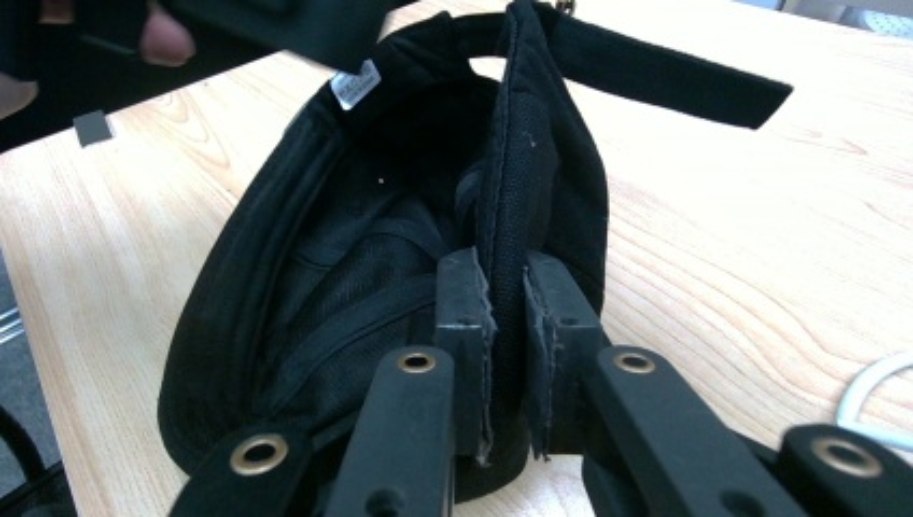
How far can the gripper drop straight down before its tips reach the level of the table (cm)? 8.3
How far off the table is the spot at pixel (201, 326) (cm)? 4.4
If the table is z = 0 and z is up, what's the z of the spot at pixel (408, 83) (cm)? 7.2
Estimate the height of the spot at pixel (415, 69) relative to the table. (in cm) 7.8
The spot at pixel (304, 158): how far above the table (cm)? 6.2
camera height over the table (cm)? 17.2
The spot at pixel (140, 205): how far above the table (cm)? 0.0
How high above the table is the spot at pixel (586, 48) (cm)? 10.1
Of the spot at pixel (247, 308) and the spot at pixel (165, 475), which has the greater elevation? spot at pixel (247, 308)
